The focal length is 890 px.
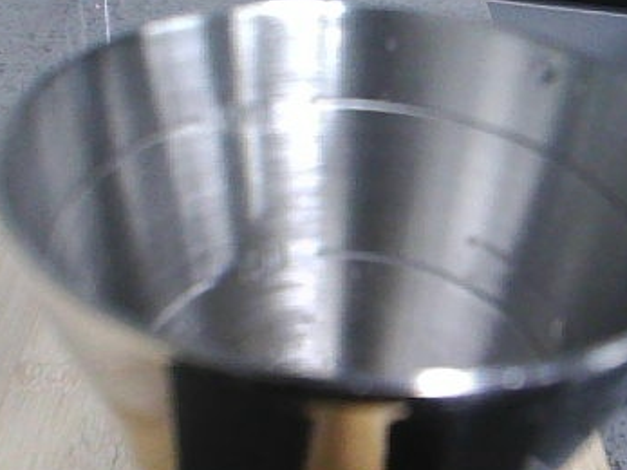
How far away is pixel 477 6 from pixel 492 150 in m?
0.463

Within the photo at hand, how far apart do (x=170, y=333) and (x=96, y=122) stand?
2.9 centimetres

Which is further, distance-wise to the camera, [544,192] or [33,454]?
[33,454]

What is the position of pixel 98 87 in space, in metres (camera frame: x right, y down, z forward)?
(-0.022, -0.015, 0.091)

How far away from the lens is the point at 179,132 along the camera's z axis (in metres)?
0.101

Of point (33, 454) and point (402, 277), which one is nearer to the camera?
point (402, 277)

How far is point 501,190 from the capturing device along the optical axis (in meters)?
0.106

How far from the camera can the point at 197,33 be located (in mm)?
99

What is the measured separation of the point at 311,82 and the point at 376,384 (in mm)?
61

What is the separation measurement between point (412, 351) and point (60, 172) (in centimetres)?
5.3

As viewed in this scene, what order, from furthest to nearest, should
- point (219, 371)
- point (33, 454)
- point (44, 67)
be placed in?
point (44, 67)
point (33, 454)
point (219, 371)

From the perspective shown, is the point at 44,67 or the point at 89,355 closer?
the point at 89,355

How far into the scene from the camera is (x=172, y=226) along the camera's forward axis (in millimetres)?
104

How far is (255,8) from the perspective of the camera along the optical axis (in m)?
0.101

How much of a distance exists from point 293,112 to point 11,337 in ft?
0.549

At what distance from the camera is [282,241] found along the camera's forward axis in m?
0.115

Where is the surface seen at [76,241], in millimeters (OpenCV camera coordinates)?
(-24, 1, 90)

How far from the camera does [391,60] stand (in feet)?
0.346

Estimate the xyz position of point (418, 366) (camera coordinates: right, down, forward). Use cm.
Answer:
(1.4, 1.8, 11.8)

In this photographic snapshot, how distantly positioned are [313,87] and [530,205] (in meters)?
0.029

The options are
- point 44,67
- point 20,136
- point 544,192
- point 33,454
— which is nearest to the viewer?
point 20,136

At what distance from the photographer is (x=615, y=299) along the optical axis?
0.309ft

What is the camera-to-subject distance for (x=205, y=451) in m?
0.059
